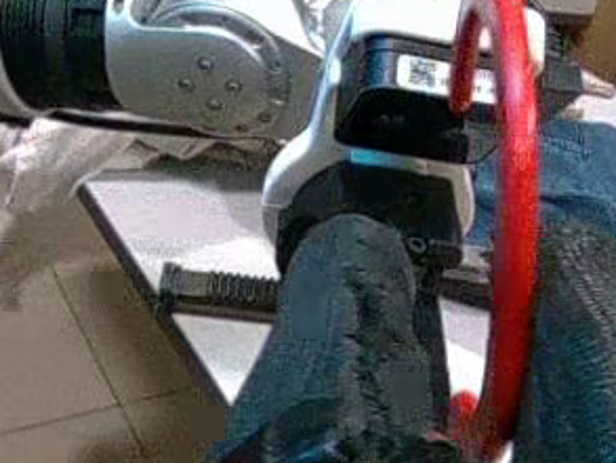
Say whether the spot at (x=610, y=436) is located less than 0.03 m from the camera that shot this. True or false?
false
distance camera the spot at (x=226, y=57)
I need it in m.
Close to 0.298 m.
